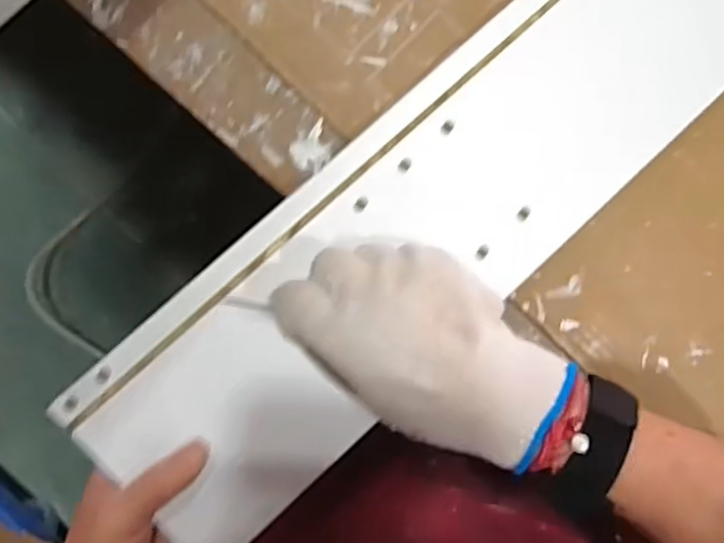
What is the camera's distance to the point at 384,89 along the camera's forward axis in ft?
1.240

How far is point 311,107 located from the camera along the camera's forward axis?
381 millimetres

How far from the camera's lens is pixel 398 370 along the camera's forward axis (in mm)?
299

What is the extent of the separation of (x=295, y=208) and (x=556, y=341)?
6.51 inches

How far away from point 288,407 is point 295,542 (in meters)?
0.092

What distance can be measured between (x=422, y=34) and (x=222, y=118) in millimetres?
121

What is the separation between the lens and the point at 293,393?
0.374m

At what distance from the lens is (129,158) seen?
115.2cm

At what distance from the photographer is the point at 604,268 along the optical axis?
0.385m

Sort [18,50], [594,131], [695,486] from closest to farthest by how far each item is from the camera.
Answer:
[695,486]
[594,131]
[18,50]

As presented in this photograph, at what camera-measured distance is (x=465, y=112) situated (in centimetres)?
36.7

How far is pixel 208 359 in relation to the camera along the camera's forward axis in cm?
37.0

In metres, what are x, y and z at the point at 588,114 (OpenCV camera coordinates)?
(0.128, -0.089, 0.367)

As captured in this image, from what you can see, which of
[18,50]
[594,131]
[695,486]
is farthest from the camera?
[18,50]

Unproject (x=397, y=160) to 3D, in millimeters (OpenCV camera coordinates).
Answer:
(20, -61, 368)

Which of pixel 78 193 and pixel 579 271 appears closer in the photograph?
pixel 579 271

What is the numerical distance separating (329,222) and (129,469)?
15.8 centimetres

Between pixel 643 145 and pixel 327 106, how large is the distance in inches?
7.13

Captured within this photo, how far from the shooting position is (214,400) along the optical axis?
0.372 metres

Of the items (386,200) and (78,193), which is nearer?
(386,200)

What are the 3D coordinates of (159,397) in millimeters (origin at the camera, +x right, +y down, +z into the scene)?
(-102, 63, 372)

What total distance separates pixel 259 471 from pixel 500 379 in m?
0.147
